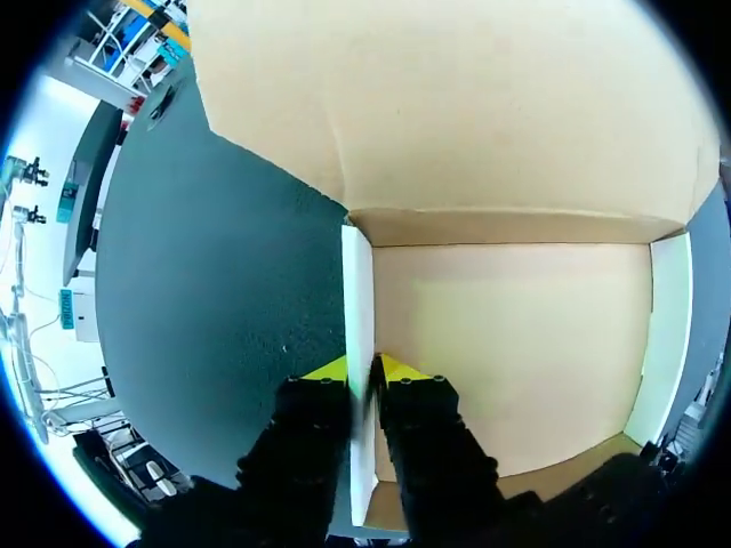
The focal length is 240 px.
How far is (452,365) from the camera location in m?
0.100

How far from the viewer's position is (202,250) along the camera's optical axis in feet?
0.447

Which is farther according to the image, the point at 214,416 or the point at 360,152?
the point at 214,416

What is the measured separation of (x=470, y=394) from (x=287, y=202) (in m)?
0.137

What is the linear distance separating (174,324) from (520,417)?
0.799 feet

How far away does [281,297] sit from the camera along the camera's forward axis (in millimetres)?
119

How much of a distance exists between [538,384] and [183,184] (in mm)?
287

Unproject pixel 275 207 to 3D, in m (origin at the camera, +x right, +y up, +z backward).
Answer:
(-0.051, 0.034, -0.124)

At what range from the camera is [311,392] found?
0.238 feet

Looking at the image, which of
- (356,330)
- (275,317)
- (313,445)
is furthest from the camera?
(275,317)

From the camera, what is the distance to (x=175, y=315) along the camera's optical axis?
14.0 centimetres

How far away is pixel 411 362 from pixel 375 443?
0.163ft

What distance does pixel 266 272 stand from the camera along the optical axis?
0.122 m

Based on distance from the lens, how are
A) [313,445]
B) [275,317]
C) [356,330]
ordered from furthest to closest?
[275,317] → [356,330] → [313,445]

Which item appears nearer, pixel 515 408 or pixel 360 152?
pixel 360 152

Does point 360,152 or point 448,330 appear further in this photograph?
point 448,330

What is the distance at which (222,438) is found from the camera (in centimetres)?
12.4

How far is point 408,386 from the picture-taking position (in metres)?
0.071

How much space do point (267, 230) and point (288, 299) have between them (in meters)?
0.040

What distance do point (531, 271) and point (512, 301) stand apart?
20 millimetres

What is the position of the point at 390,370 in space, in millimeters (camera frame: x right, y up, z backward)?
(8, -39, -86)

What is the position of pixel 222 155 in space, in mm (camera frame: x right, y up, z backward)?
(-108, 83, -141)

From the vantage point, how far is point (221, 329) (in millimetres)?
127
